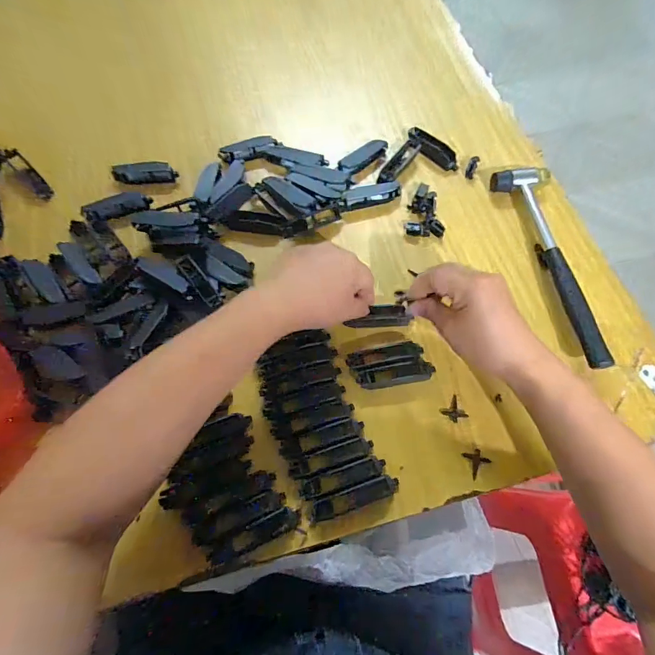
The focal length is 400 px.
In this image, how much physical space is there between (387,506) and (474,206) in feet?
1.127

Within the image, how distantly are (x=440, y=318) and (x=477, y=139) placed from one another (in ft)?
0.992

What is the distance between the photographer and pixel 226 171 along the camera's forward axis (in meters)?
0.466

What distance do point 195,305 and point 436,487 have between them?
27.5cm

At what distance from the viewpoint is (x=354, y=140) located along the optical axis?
0.500 meters

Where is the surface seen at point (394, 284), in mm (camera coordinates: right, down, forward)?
(70, -45, 417)

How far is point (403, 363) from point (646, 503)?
19.8 cm

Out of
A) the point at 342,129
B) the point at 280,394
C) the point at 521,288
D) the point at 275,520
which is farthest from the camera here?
the point at 342,129

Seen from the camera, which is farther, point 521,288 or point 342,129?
point 342,129

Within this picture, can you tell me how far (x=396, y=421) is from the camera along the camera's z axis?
14.26 inches

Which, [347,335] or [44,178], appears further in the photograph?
[44,178]

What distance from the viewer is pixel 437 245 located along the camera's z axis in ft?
1.448

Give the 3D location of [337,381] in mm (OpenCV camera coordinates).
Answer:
(10, 50, 374)

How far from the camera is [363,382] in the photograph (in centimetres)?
37.3

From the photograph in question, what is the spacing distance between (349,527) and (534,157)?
47.2 cm

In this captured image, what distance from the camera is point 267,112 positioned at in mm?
524

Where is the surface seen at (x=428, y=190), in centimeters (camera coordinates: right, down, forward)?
(11.8, -16.0, 46.5)

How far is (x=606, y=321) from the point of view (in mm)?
405

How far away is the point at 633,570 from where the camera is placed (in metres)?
0.271

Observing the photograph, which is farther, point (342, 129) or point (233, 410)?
point (342, 129)

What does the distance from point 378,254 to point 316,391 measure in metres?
0.169

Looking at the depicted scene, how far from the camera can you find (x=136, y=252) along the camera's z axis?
16.59 inches

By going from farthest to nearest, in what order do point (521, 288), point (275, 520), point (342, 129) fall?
point (342, 129) → point (521, 288) → point (275, 520)
